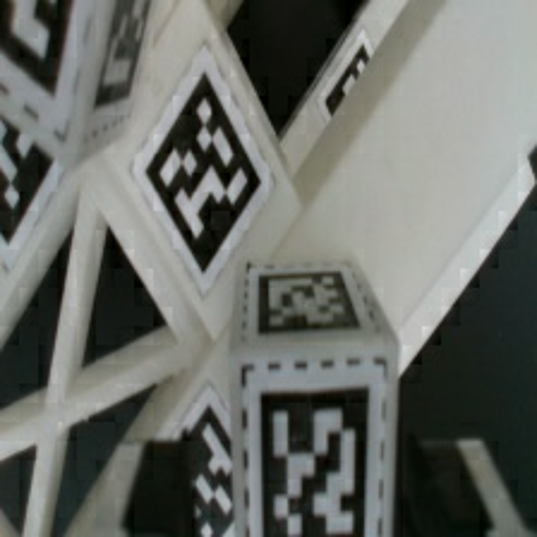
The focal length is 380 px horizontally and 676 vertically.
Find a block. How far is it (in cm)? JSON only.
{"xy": [315, 356], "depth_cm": 7.0}
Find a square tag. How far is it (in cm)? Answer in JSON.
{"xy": [202, 171], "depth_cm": 9.6}
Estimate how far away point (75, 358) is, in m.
0.116
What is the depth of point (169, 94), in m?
0.092
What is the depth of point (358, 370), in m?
0.071
